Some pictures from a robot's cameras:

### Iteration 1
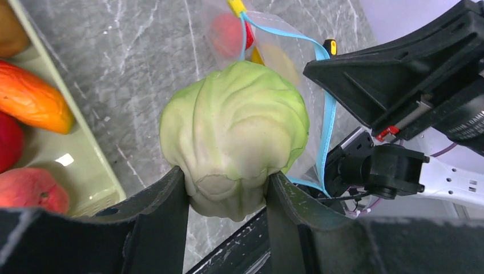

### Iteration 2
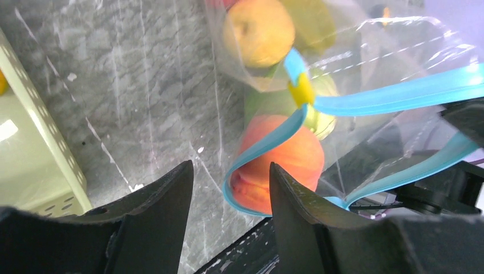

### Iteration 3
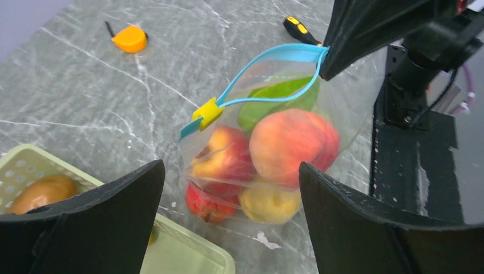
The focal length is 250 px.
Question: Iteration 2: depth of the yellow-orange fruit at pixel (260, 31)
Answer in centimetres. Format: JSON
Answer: {"value_cm": 24.4}

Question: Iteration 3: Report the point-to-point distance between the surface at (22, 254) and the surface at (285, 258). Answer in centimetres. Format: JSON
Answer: {"value_cm": 29.6}

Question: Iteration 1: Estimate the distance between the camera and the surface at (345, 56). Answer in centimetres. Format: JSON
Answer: {"value_cm": 21.0}

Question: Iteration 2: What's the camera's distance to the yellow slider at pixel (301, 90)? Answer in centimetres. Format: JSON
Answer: {"value_cm": 11.3}

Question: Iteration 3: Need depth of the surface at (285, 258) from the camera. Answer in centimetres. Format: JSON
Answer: {"value_cm": 30.3}

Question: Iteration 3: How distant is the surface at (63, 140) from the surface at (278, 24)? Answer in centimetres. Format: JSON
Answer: {"value_cm": 47.3}

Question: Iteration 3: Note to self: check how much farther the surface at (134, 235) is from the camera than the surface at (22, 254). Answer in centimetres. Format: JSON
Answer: {"value_cm": 5.3}

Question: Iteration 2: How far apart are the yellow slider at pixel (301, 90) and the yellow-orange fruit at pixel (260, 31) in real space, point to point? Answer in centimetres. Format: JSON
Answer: {"value_cm": 15.6}

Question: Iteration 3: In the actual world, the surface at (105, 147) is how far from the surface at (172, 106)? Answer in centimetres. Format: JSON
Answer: {"value_cm": 12.4}

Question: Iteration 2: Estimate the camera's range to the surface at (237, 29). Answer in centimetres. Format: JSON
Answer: {"value_cm": 25.2}

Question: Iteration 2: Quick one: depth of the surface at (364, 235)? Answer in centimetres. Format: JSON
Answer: {"value_cm": 4.1}

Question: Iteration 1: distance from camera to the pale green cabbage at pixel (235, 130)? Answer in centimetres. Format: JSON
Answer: {"value_cm": 11.1}

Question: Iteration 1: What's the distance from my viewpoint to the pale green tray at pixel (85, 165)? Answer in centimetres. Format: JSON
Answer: {"value_cm": 32.4}

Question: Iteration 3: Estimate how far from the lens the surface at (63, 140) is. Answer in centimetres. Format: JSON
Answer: {"value_cm": 38.9}

